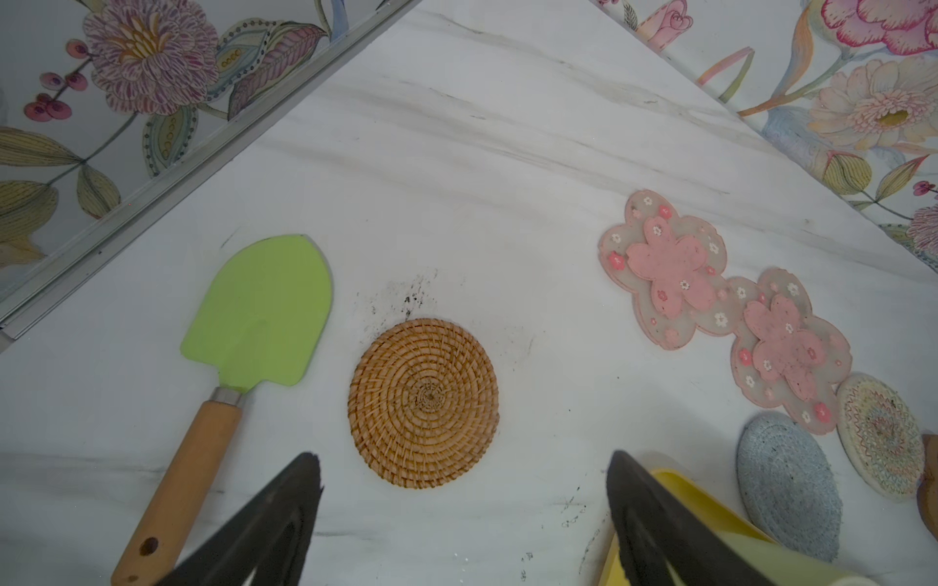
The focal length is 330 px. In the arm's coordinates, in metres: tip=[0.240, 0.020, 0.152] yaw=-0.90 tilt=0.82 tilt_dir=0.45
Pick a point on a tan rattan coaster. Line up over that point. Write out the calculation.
Tan rattan coaster: at (424, 403)
Spot straight below the gripper: (414, 435)
Error right in the image ≈ 0.006 m
Error up in the image ≈ 0.020 m
Image right, in the arm's axes = (cos(yaw), sin(yaw)) = (cos(-0.90), sin(-0.90)) = (0.622, -0.783)
Image up, in the arm's axes = (-sin(yaw), cos(yaw)) = (0.783, 0.622)
Move = error right × image right + error up × image up = 0.006 × (0.622, -0.783) + 0.020 × (0.783, 0.622) = (0.019, 0.008) m
New position = tip + move = (0.240, 0.020) + (0.019, 0.008) = (0.259, 0.028) m
Length of the move = √(0.019² + 0.008²) = 0.021 m
Already lined up (within 0.02 m)? 0.021 ≥ 0.02, so no
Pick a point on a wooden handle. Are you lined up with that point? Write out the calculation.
Wooden handle: at (192, 476)
Spot straight below the gripper: (414, 435)
Error right in the image ≈ -0.118 m
Error up in the image ≈ -0.014 m
Image right, in the arm's axes = (cos(yaw), sin(yaw)) = (cos(-0.90), sin(-0.90)) = (0.622, -0.783)
Image up, in the arm's axes = (-sin(yaw), cos(yaw)) = (0.783, 0.622)
Move = error right × image right + error up × image up = -0.118 × (0.622, -0.783) + (-0.014) × (0.783, 0.622) = (-0.084, 0.084) m
New position = tip + move = (0.240, 0.020) + (-0.084, 0.084) = (0.156, 0.104) m
Length of the move = √((-0.084)² + 0.084²) = 0.119 m
Lined up (within 0.02 m)? 0.119 ≥ 0.02, so no
